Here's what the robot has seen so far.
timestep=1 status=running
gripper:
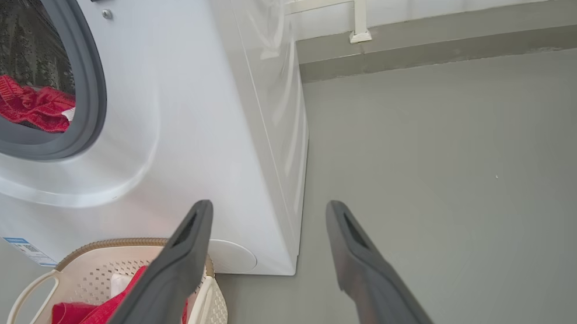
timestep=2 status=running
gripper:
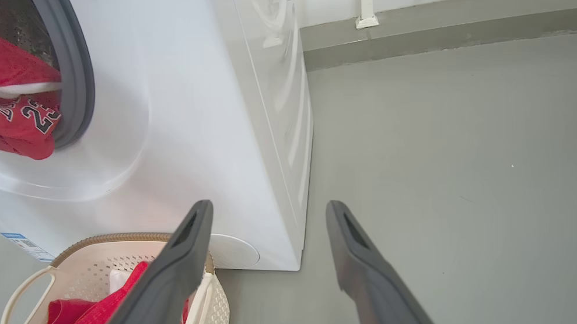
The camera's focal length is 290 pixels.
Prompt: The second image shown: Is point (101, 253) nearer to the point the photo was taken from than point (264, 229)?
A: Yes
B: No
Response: B

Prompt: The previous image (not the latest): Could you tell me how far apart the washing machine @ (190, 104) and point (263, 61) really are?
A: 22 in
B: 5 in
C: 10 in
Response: B

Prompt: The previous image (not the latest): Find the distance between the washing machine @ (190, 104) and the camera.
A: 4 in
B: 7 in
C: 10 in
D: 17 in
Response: C

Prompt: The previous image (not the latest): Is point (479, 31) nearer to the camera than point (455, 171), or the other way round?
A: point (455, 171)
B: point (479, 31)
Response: A

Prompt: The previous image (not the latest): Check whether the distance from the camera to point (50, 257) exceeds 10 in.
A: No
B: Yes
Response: B

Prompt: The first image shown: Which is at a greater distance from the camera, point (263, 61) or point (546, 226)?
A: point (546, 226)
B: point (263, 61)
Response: A

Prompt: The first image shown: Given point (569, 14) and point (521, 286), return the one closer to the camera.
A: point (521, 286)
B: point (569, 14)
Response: A

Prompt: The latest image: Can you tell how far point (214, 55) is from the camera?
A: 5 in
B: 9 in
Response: B

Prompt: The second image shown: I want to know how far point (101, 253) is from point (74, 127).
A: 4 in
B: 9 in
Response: B

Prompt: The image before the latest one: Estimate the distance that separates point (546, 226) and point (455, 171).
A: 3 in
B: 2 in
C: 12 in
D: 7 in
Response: D

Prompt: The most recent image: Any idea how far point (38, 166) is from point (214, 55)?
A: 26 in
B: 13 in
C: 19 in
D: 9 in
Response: B

